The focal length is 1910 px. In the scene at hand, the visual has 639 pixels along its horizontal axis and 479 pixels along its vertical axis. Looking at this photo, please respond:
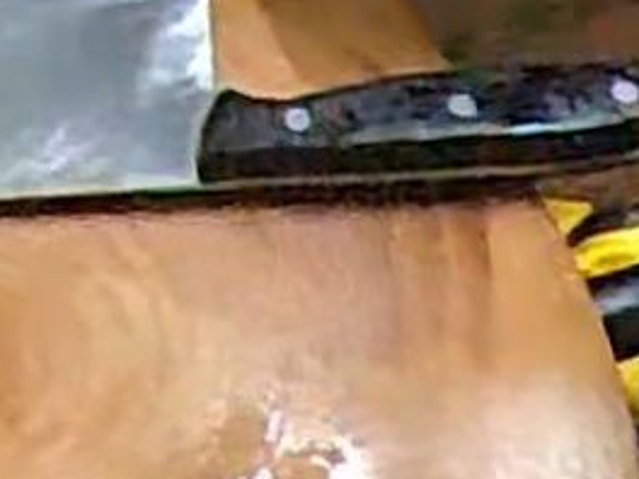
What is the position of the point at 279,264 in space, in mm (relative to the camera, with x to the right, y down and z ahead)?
(-10, 6, 470)

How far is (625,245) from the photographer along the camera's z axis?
0.745 m

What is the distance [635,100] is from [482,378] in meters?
0.083

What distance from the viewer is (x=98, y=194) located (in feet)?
1.568

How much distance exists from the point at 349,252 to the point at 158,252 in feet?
0.156

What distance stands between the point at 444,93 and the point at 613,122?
43mm

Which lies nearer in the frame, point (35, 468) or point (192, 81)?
point (35, 468)

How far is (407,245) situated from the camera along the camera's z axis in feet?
1.566

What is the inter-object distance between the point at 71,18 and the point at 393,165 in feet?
0.315

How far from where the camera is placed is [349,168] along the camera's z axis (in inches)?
18.95

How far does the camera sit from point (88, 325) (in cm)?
45.9

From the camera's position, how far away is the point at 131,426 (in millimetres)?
451

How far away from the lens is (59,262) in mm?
467

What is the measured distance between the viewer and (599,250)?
2.456 ft

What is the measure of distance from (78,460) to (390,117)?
0.385 ft

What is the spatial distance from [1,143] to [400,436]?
0.413 ft

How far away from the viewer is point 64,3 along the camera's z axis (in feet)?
1.663

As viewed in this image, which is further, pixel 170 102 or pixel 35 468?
pixel 170 102

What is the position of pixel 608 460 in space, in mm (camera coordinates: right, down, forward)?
(68, 52, 453)

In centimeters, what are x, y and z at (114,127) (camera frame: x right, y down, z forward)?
(-5.2, -2.9, 48.6)
